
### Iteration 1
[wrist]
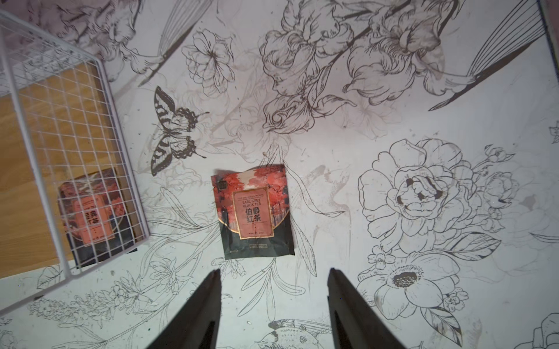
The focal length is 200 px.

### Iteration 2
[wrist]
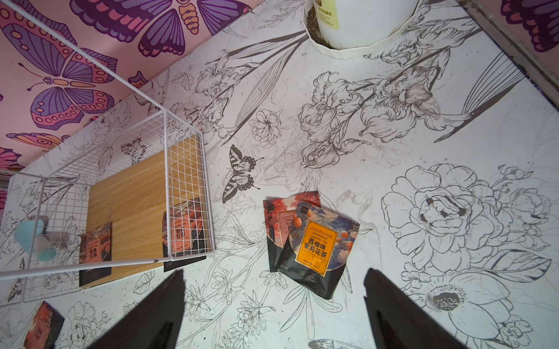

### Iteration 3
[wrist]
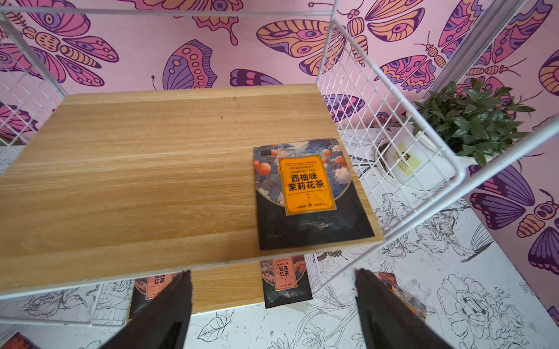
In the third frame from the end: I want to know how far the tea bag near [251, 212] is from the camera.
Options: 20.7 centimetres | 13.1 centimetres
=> 20.7 centimetres
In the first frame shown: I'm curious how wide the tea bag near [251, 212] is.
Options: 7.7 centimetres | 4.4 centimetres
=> 7.7 centimetres
